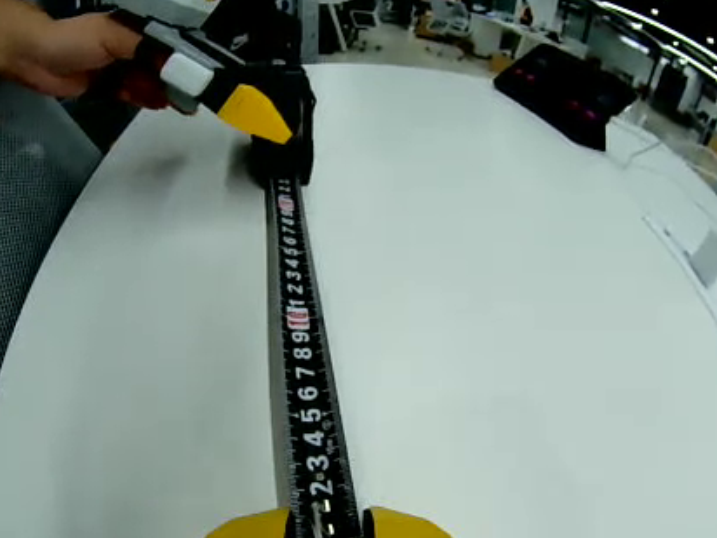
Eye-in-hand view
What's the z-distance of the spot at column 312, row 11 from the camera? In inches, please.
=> 36.3 inches
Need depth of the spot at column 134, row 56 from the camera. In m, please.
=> 0.193 meters
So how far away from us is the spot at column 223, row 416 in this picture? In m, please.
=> 0.140 meters
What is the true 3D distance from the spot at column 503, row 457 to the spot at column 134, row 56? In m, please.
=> 0.324 meters
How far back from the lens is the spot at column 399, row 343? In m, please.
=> 0.173 meters
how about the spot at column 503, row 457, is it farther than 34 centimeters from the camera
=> nope
